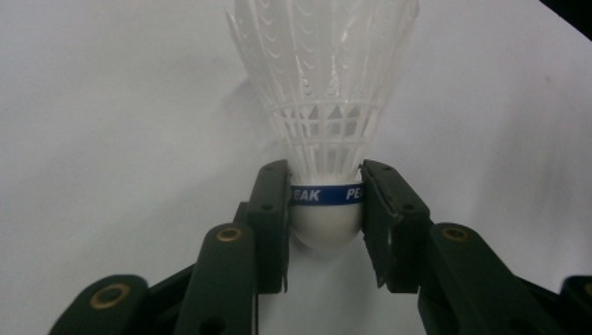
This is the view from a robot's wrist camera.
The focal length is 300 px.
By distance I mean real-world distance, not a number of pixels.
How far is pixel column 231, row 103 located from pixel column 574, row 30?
About 28.5 centimeters

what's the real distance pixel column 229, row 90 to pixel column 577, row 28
About 29.3 centimeters

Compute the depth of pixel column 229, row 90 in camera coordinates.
About 12.9 centimeters

